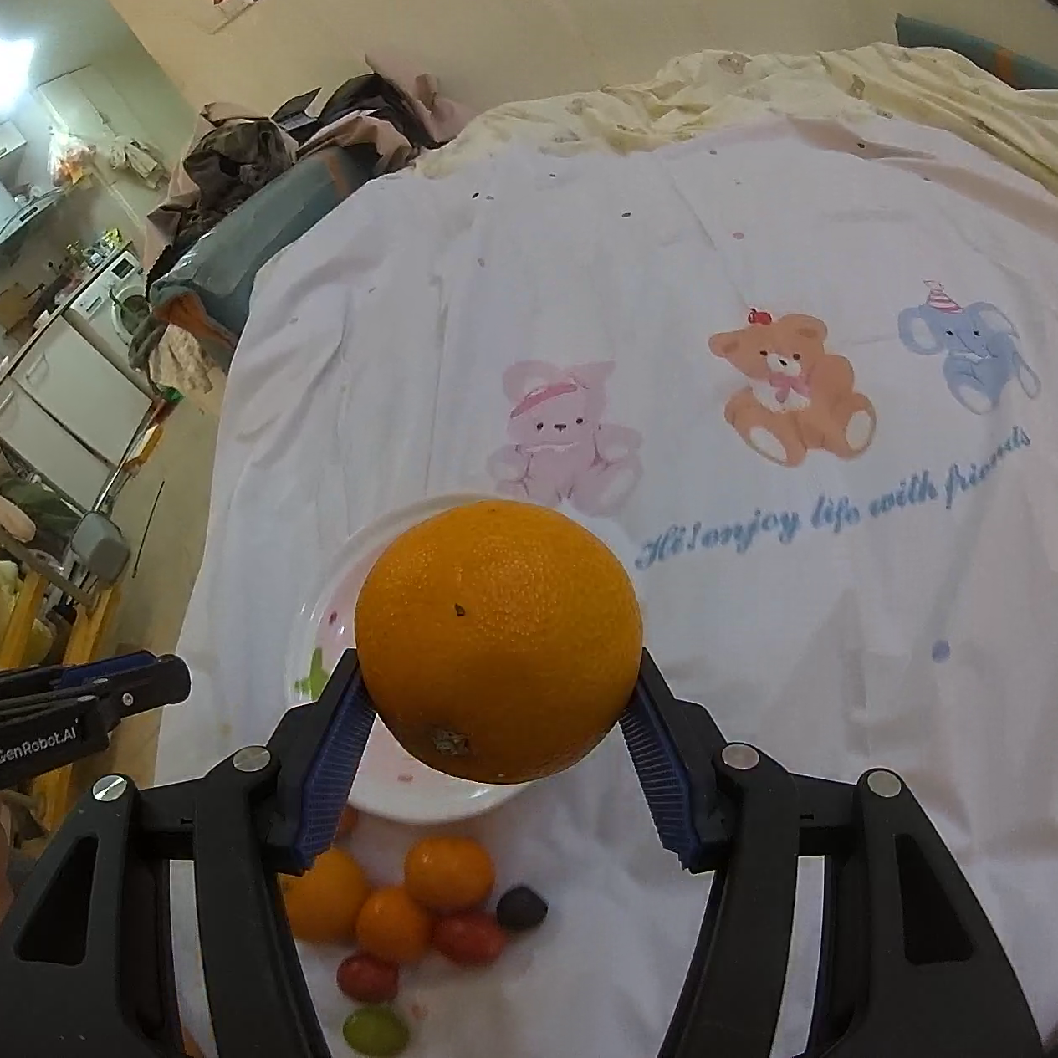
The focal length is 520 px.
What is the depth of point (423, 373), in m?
0.44
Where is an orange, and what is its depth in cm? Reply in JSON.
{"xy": [495, 621], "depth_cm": 9.5}
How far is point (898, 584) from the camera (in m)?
0.20
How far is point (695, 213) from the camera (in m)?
0.43
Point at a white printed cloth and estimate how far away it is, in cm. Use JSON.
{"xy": [861, 402], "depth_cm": 26.2}
